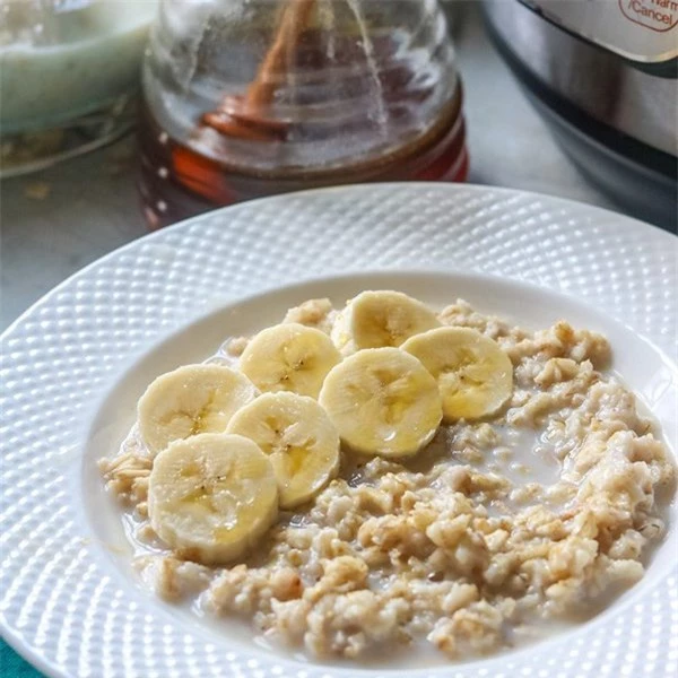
Give me the depth of the cooked oatmeal porridge seen at x=413, y=492. Use cm.

It's roughly 46.9cm from the lens.

Where along the depth axis is the spot at x=177, y=355, counting from the camera? Use cm.

The depth is 52.3cm.

Looking at this photo, what's the depth of the banana slice seen at x=211, y=496? Use cm.

About 45.8cm from the camera.

What is the depth value of the spot at x=348, y=523? Use cm.

The depth is 46.0cm.

If you measured from the camera, would the spot at x=111, y=46 or the spot at x=403, y=459 be closer?

The spot at x=403, y=459, I think.

